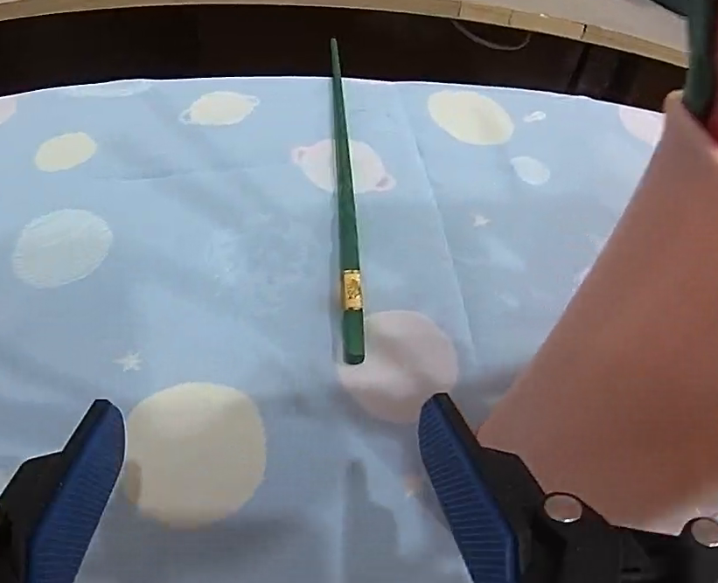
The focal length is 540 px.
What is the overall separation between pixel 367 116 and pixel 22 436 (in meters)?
0.239

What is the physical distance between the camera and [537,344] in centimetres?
22.0

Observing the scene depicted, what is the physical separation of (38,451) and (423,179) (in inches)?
8.47

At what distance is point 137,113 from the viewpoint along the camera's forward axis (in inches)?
10.76

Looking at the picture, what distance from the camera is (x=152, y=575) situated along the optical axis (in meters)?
0.144

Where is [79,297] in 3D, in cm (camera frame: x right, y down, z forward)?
(-11.4, 0.4, 19.9)

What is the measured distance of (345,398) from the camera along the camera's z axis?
194mm

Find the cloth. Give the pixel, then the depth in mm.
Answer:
[6,306], 190 mm

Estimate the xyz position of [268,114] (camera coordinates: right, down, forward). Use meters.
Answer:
(-0.048, -0.099, 0.285)

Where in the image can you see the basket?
(706, 323)

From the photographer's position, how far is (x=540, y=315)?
22.9 cm

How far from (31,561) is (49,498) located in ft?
0.046

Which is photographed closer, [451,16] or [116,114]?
[116,114]

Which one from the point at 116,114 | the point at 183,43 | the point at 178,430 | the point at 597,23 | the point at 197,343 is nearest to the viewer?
the point at 178,430

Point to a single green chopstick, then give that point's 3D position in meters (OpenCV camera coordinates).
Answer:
(345, 201), at (-0.006, -0.042, 0.251)

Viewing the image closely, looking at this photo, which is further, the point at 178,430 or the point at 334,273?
the point at 334,273

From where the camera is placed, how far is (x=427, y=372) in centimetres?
20.5

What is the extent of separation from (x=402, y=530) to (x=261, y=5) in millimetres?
334

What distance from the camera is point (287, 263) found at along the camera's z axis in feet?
0.740

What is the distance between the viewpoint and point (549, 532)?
76 millimetres
